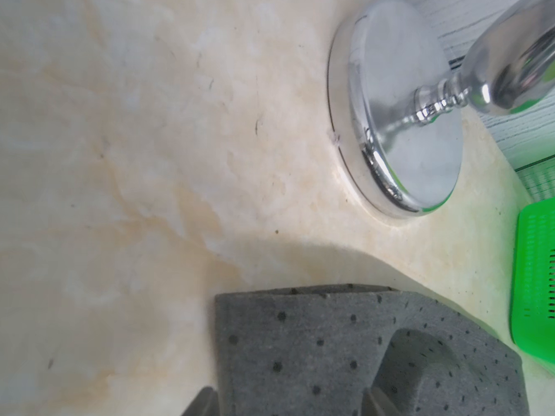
**Robot self-check: advance 2 in in gripper direction; still short of the cloth at pixel (313, 344)?
A: Yes B: No**
B

**left shift needed to align gripper with the cloth at pixel (313, 344)?
A: No B: Yes**
A

